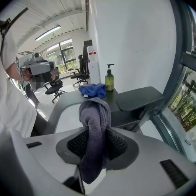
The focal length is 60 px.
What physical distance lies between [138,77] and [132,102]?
0.29 meters

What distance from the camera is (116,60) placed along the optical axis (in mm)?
492

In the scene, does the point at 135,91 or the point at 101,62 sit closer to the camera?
the point at 135,91

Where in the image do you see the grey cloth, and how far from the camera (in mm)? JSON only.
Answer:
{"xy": [93, 132], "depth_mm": 89}

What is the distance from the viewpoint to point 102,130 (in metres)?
0.09

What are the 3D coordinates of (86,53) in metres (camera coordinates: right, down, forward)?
(-0.433, -1.725, 1.890)

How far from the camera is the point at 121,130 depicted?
81 millimetres

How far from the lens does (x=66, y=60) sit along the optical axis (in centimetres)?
334.2

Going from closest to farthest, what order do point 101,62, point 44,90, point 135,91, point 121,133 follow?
point 121,133 → point 135,91 → point 101,62 → point 44,90

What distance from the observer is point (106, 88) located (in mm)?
408

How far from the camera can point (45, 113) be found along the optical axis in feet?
4.66

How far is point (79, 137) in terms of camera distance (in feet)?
0.23

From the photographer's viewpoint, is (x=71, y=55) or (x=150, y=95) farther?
(x=71, y=55)

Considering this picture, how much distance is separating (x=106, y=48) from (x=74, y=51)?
3.48 metres

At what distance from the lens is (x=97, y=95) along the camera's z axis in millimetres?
388

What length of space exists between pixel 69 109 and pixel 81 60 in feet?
6.69

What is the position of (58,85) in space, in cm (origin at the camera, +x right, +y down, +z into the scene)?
(-130.3, -39.7, 164.1)

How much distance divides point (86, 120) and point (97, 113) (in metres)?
0.02
